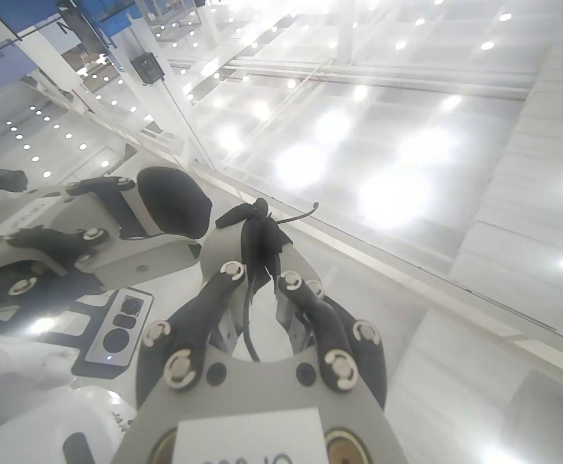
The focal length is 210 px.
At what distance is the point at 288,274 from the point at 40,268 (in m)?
0.129

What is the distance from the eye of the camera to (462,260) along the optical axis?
6.792ft

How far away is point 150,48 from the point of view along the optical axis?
188.7 centimetres

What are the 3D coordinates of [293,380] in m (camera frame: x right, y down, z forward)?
(0.003, 0.045, 0.064)

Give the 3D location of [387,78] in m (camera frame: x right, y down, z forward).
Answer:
(1.807, -2.675, 3.694)

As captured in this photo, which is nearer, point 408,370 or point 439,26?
point 408,370

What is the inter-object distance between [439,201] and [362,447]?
3305mm

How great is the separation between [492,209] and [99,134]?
8.414 meters

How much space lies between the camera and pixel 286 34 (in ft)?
16.175

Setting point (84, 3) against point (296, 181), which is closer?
point (84, 3)

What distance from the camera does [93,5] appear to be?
1.508 metres

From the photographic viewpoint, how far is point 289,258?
0.371 ft

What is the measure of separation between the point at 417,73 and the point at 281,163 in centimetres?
265.6

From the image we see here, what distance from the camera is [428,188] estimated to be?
276.1cm

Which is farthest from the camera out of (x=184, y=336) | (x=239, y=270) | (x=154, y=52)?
(x=154, y=52)

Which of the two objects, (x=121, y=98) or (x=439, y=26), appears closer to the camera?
(x=439, y=26)

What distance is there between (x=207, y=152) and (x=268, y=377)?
342.7 cm

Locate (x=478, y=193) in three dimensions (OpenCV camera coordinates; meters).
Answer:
(2.243, -0.449, 2.567)

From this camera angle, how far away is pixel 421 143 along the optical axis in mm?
3081

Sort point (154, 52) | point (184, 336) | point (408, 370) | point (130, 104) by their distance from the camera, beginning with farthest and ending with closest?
1. point (130, 104)
2. point (408, 370)
3. point (154, 52)
4. point (184, 336)

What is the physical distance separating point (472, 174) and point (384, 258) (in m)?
1.574

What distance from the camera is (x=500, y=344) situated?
84.79 inches

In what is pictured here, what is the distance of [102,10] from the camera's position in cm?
154.9
